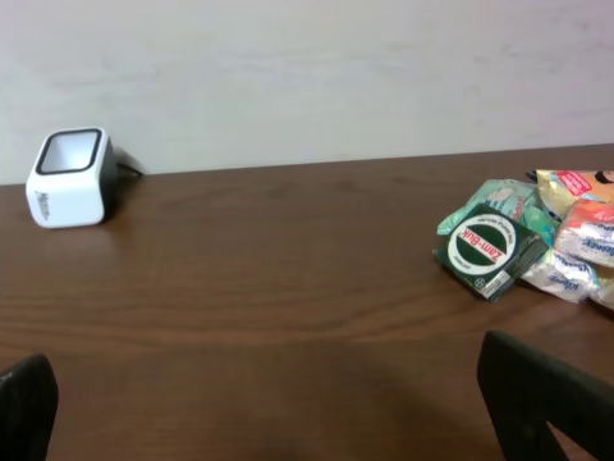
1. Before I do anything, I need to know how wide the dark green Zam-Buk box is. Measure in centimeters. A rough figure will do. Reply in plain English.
Around 6 cm across.
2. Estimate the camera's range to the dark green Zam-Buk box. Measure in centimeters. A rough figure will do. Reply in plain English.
Approximately 34 cm.
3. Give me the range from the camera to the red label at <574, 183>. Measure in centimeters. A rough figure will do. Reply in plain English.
Estimated at 37 cm.
